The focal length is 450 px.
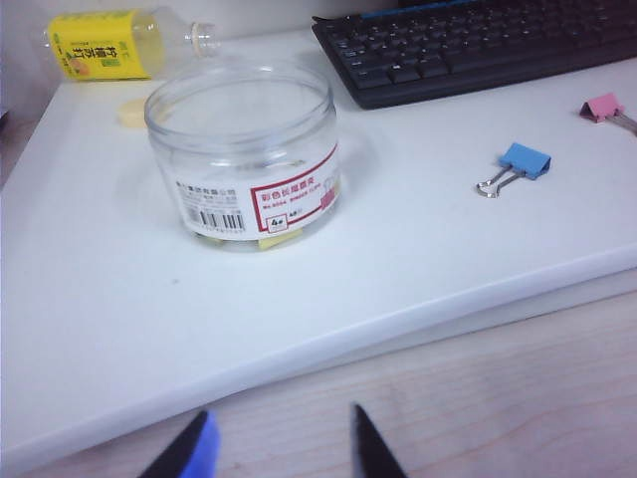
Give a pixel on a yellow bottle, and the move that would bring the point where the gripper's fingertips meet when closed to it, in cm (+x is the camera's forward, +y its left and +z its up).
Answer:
(109,45), offset (32.1, 18.9, 21.6)

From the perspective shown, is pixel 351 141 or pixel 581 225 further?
pixel 351 141

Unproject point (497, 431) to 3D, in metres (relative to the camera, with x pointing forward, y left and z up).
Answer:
(0.217, -0.081, -0.092)

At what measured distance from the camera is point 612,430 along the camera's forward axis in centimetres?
21.4

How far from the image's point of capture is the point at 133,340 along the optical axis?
8.05 inches

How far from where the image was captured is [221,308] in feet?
0.70

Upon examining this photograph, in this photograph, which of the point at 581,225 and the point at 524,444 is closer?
the point at 524,444

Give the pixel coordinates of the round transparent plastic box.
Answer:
(243, 148)

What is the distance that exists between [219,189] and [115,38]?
0.937 ft

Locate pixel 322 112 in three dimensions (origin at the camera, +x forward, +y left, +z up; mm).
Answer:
(224, 2, 63)

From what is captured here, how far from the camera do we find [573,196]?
0.838 ft

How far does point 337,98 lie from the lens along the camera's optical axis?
1.234 ft

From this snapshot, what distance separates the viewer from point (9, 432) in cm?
17.5

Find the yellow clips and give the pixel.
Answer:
(280, 237)

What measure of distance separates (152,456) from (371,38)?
13.95 inches

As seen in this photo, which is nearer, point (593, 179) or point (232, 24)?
point (593, 179)

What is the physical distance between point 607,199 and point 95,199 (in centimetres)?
30.6

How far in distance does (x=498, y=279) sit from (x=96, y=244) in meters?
0.22

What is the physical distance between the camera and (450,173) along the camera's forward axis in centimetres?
28.2

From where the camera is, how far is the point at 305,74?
25.3 centimetres
